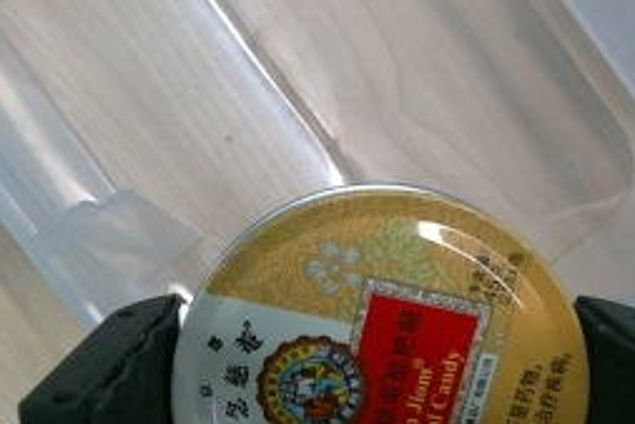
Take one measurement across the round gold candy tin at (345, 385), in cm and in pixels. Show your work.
Physical size ~ 6.5 cm
Edges: (174, 385), (586, 385)
Size in the image = 586 - 174 = 412 px
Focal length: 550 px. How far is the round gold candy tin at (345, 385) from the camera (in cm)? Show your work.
Distance from the camera = focal length * physical size / size in the image = 550 * 6.5 / 412 = 8.7 cm
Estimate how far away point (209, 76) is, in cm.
21.1
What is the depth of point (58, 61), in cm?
20.9
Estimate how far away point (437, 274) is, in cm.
8.3
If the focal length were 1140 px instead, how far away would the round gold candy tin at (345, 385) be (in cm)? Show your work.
Distance from the camera = focal length * physical size / size in the image = 1140 * 6.5 / 412 = 18.0 cm
